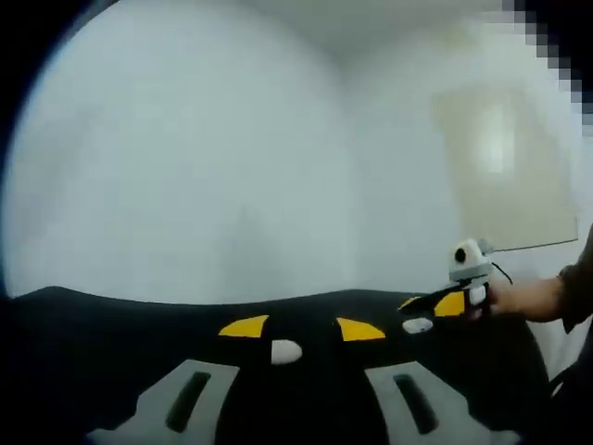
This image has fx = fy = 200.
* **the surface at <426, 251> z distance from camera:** 652 mm
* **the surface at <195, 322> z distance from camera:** 314 mm
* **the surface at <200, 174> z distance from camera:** 506 mm
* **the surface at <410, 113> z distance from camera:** 728 mm
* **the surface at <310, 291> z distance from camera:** 706 mm
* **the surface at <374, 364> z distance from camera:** 60 mm
